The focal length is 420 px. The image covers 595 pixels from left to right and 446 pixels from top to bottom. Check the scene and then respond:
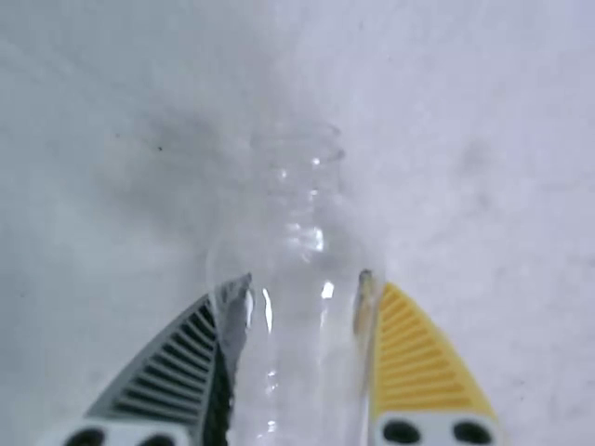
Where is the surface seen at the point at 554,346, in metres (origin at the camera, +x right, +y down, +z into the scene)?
(0.086, 0.041, 0.141)

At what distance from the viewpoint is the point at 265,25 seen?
11.3 centimetres

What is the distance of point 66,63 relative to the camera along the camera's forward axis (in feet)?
0.38

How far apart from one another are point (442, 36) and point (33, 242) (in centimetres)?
13.3

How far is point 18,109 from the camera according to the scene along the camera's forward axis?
0.12 m

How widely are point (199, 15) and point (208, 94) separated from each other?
20 mm

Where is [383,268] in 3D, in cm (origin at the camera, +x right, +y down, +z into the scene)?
(2.7, 1.4, 13.2)

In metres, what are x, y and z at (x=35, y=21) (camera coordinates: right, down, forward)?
(-0.070, -0.054, 0.112)

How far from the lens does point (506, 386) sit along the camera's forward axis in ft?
0.48

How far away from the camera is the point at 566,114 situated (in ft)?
0.39

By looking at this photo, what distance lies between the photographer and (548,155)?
0.12m

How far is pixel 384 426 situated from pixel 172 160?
8.9 cm

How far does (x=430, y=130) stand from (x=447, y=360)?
0.06m

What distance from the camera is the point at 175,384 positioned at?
101 mm

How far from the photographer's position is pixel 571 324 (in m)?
0.14

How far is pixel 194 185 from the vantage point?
0.407 ft

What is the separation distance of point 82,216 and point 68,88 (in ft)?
0.12

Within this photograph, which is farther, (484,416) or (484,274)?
(484,274)

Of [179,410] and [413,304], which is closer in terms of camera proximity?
[179,410]

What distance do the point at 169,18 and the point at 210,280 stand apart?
75 mm
